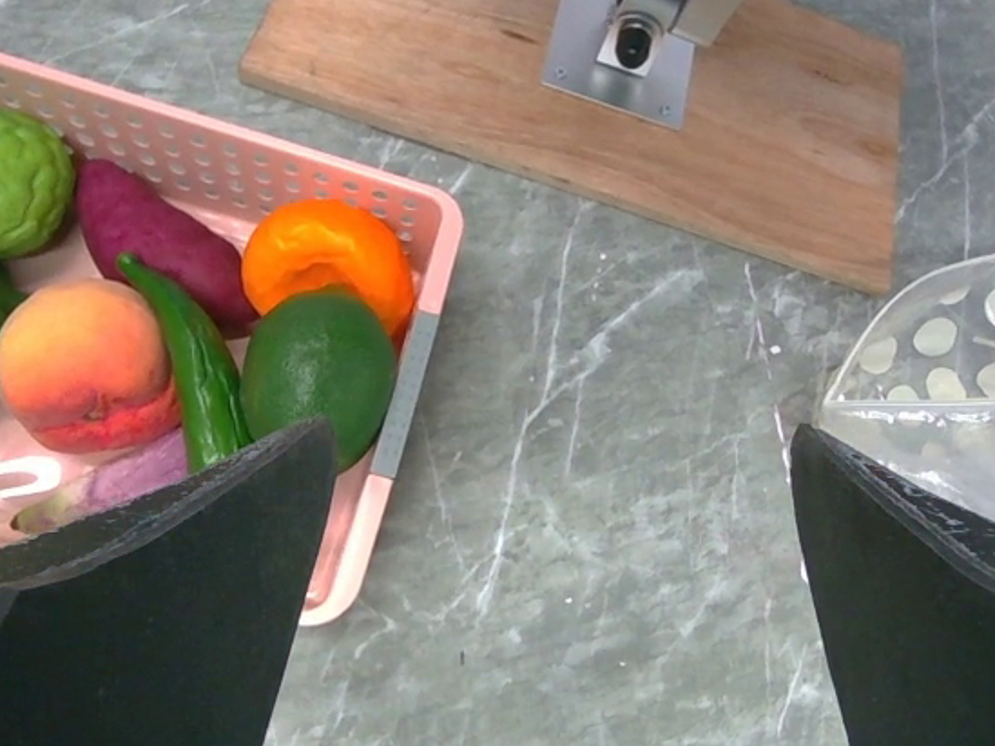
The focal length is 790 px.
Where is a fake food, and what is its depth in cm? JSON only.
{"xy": [82, 363], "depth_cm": 32.0}
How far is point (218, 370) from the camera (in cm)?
34.2
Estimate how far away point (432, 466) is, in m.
0.43
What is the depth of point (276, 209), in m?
0.38
